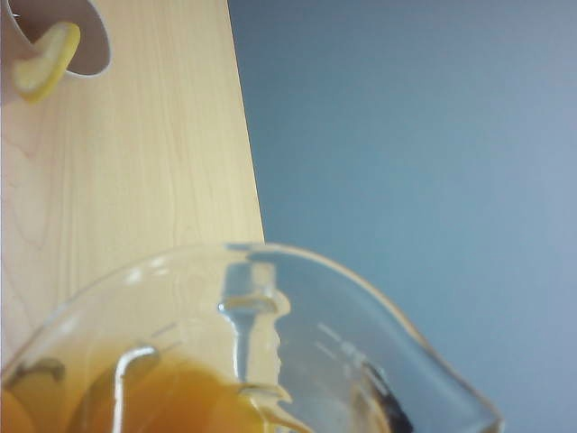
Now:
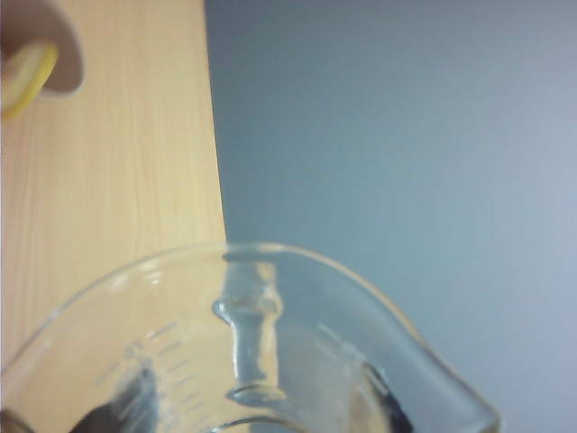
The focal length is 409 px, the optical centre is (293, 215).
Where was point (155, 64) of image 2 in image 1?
[182, 49]
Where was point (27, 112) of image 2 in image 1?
[60, 100]
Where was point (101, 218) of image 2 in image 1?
[139, 205]
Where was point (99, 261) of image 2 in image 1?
[139, 246]
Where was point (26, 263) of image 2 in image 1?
[68, 250]
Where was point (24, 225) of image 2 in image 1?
[64, 213]
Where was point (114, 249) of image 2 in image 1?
[153, 235]
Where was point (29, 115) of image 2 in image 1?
[62, 103]
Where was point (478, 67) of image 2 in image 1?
[520, 27]
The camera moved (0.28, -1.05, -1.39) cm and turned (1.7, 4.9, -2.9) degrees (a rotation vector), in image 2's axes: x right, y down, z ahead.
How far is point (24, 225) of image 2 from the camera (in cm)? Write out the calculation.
Match in image 1: (64, 213)
Lens distortion: small
Without the rotation = (64, 213) rotated by (-1.7, -4.9, 2.9) degrees = (16, 212)
Shift in y = 212 - 225 = -13 px
Pixels from centre = 212 - 215 = -3 px
Depth = (focal length × move down - pixels from centre × move ahead) / shift = (409 × (-1.05) - (-3) × (-1.39)) / (-13) = (-429.45 - 4.17) / (-13) = -433.62 / (-13) = 33.4 cm
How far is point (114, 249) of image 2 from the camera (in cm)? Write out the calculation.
Match in image 1: (153, 235)
Lens distortion: small
Without the rotation = (153, 235) rotated by (-1.7, -4.9, 2.9) degrees = (111, 240)
Shift in y = 240 - 249 = -9 px, too small to triangulate
Depth ≈ 42.9 cm
